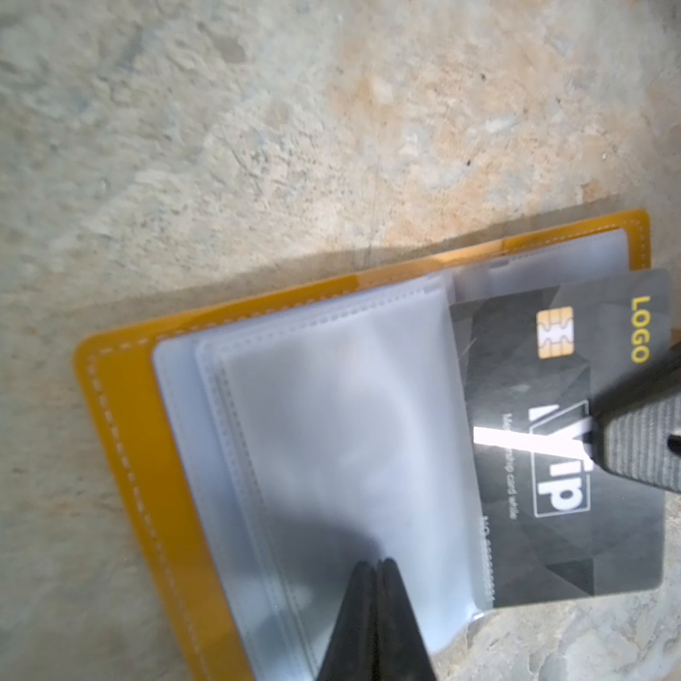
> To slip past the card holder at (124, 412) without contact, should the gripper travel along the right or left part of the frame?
right
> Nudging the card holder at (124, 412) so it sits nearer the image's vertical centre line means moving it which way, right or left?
right
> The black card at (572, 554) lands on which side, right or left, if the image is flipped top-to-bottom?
right
